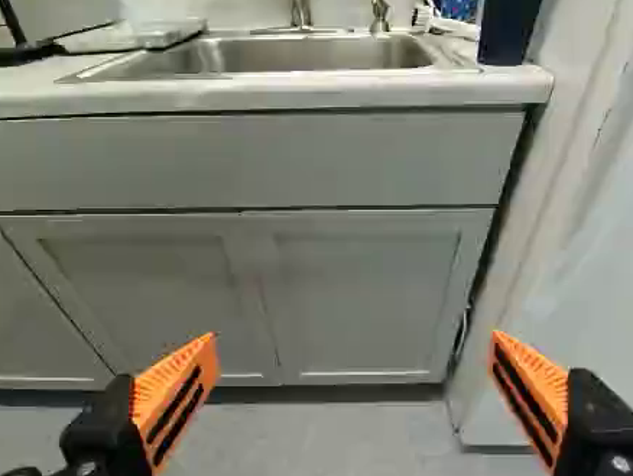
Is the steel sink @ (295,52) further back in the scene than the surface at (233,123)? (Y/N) Y
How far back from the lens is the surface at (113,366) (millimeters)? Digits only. 909
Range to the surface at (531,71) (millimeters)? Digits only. 482
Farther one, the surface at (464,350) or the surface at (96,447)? surface at (464,350)
